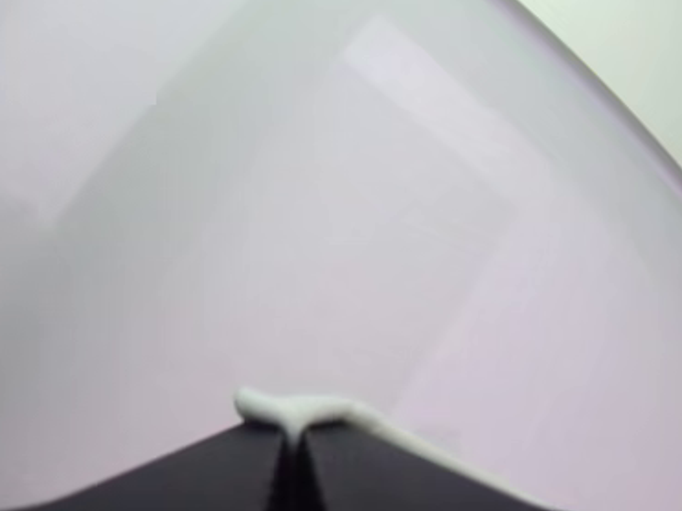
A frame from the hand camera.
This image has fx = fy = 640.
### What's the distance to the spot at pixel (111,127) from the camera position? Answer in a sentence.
The camera is 25.4 inches from the spot at pixel (111,127).

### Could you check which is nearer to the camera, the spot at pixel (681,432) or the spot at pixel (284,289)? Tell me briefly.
Going with the spot at pixel (284,289).

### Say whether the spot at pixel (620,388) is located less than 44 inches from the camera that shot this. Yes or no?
yes

